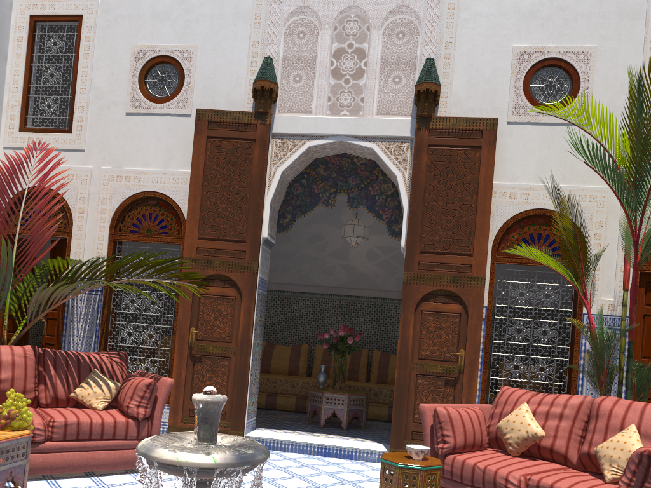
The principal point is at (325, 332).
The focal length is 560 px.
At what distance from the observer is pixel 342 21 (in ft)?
13.7

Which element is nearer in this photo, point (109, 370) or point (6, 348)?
point (6, 348)

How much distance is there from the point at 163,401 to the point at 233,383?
2.93 feet

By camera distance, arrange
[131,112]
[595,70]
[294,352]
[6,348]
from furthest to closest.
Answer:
[294,352], [131,112], [595,70], [6,348]

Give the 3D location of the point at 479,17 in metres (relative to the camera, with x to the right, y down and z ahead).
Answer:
(1.12, -2.29, 4.05)

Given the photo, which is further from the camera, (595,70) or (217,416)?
(595,70)

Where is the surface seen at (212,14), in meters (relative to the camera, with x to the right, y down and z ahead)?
(-0.88, -2.48, 4.35)

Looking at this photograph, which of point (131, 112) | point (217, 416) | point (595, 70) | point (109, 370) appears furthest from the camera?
point (131, 112)

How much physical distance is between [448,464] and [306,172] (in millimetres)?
2668

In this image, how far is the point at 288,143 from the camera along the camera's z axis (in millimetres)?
4218

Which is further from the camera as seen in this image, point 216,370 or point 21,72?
point 21,72

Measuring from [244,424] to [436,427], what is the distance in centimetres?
170

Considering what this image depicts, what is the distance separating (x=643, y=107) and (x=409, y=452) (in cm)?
211

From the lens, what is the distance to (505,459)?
2.81 metres

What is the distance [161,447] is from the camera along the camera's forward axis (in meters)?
1.61

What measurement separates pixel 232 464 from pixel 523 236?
3109 mm

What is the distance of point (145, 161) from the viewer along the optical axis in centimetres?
439

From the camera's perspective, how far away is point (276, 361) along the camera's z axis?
6.26m

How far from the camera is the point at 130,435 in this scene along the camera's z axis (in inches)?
126

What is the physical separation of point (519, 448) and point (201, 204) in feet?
9.28

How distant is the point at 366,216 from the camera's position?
6.44m

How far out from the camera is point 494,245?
398 centimetres

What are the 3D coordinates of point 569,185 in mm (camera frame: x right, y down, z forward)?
(1720, -1029, 3919)
